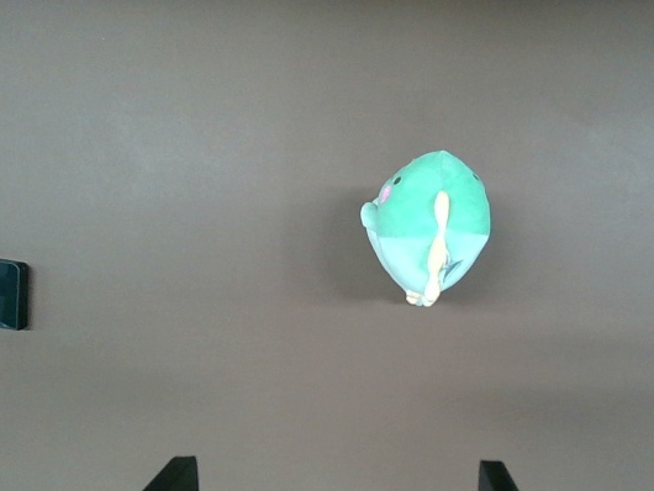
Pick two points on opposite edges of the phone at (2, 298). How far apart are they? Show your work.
Actual span ≈ 8.5 cm
Endpoints: (2, 259), (2, 327)
Span in pixels = 327 − 259 = 68 px
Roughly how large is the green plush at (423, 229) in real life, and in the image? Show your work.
Actual span ≈ 11.5 cm
Endpoints: (383, 265), (479, 180)
Span in pixels = √((479 − 383)² + (265 − 180)²) = 128 px
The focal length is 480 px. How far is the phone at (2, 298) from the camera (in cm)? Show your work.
Distance from the camera = focal length × actual span / span in pixels = 480 × 8.5 / 68 = 60.0 cm
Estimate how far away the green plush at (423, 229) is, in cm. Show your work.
Distance from the camera = focal length × actual span / span in pixels = 480 × 11.5 / 128 = 43.1 cm
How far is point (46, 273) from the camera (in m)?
0.590
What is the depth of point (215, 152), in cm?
56.6
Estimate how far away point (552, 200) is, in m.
0.569
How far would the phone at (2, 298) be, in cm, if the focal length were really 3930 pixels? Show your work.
Distance from the camera = focal length × actual span / span in pixels = 3930 × 8.5 / 68 = 491.2 cm
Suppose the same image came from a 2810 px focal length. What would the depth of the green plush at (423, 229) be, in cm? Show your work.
Distance from the camera = focal length × actual span / span in pixels = 2810 × 11.5 / 128 = 252.5 cm
